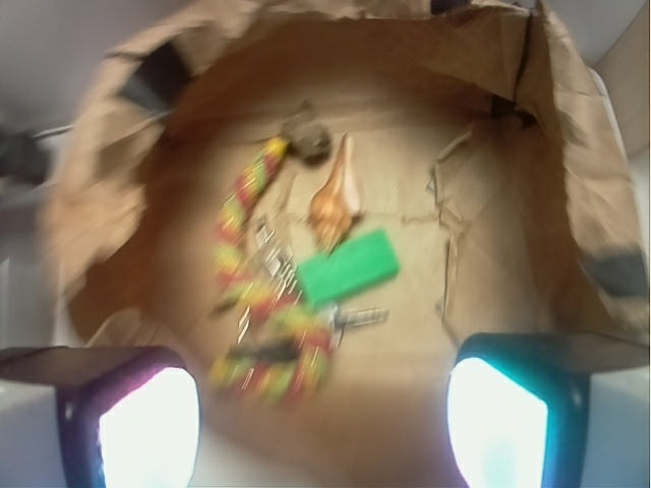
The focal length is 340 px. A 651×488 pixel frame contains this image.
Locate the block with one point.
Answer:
[348,268]

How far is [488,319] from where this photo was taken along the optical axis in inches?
8.07

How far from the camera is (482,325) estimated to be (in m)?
0.20

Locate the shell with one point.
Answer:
(336, 199)
